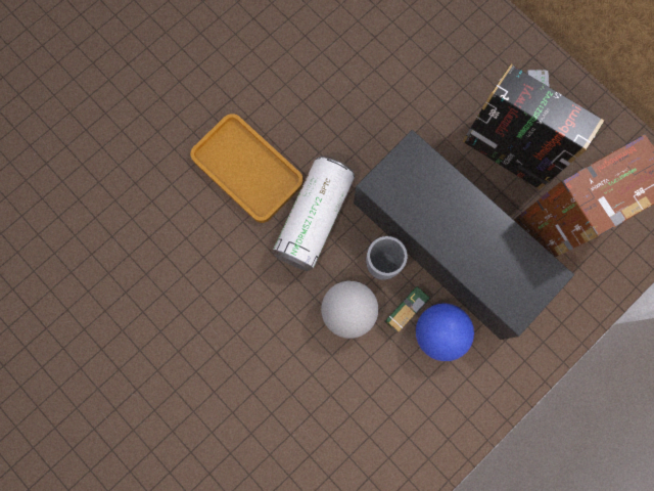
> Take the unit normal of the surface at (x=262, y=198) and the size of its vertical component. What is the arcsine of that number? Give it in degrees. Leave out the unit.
90
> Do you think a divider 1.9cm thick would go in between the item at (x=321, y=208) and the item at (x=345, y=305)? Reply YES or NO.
YES.
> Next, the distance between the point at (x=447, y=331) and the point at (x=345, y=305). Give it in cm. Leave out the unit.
11.6
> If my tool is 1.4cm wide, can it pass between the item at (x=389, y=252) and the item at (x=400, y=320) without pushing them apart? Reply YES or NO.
YES.
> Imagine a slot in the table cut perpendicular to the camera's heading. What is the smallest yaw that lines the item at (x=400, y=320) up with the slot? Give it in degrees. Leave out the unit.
47
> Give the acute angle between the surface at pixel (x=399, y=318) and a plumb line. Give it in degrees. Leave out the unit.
90
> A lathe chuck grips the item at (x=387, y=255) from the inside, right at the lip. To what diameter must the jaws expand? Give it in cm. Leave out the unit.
3.9
